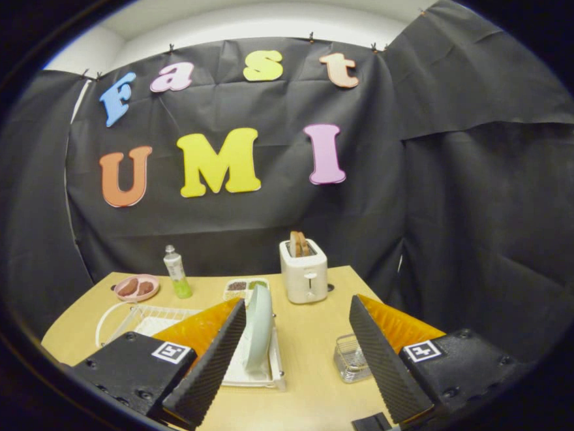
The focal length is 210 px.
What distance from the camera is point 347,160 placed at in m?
0.88

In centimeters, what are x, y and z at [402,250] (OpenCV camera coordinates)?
(59.5, 20.8, 96.2)

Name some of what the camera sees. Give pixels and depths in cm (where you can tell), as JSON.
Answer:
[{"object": "dish rack", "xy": [163, 320], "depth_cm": 45.0}, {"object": "small clear basket", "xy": [351, 358]}, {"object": "toaster", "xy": [304, 271], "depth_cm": 56.7}, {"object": "pink dish", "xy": [136, 287], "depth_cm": 61.5}, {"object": "green bottle", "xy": [177, 271], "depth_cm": 60.5}, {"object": "table", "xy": [313, 396]}]

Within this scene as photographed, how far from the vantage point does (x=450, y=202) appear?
0.60m

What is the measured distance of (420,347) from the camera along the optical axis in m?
0.06

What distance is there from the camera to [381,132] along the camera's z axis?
0.88 metres

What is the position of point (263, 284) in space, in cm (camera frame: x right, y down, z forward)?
(-8.6, 28.4, 72.0)

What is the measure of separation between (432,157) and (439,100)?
28.2 cm

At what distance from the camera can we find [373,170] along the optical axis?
35.86 inches

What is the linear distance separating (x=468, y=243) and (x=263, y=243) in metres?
0.81

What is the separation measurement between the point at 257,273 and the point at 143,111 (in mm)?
1047

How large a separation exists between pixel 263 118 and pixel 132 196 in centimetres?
71.0

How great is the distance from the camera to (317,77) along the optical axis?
808mm

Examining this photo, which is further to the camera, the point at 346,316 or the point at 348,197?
the point at 348,197

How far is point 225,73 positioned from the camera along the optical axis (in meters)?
0.74

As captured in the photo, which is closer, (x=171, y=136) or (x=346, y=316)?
(x=346, y=316)

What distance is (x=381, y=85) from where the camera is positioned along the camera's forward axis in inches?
32.44

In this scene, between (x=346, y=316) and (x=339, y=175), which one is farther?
(x=339, y=175)
